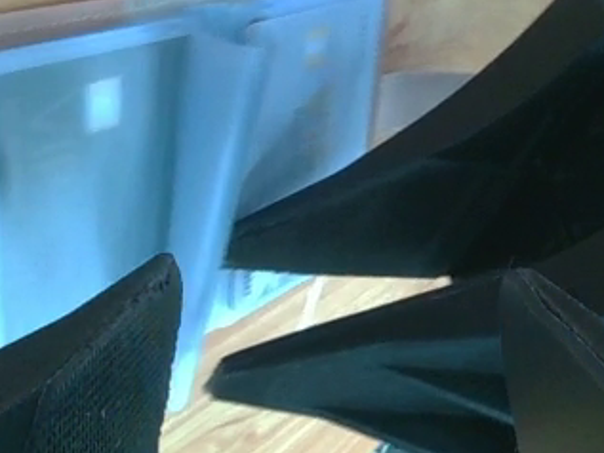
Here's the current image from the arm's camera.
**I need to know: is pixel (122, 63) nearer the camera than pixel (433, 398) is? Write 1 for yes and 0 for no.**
1

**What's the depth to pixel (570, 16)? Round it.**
0.19 m

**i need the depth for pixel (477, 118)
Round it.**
0.20 m

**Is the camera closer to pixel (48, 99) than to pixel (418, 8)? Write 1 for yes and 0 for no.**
1

